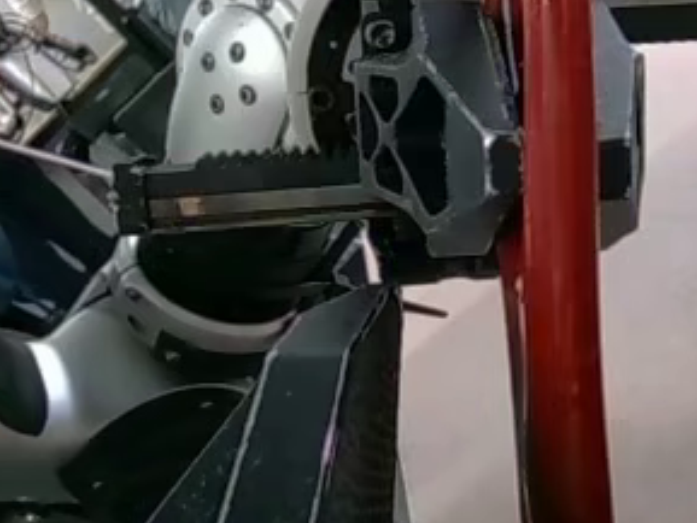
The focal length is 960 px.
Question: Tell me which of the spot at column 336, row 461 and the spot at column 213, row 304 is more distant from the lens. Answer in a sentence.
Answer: Of the spot at column 336, row 461 and the spot at column 213, row 304, the one farther from the camera is the spot at column 213, row 304.

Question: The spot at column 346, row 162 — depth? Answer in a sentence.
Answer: The spot at column 346, row 162 lies at roughly 16.3 centimetres from the camera.

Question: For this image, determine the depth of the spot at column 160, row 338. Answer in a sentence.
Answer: Seen from the camera, the spot at column 160, row 338 lies at a depth of 31.1 centimetres.

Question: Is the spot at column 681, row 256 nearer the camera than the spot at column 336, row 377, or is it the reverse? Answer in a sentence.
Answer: Comparing the spot at column 681, row 256 with the spot at column 336, row 377, the nearer to the camera is the spot at column 336, row 377.

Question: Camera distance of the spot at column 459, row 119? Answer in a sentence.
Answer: The distance between the lens and the spot at column 459, row 119 is 9.4 centimetres.

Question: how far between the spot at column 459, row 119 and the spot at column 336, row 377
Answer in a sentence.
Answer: Going straight from the spot at column 459, row 119 to the spot at column 336, row 377 covers 3.2 centimetres.

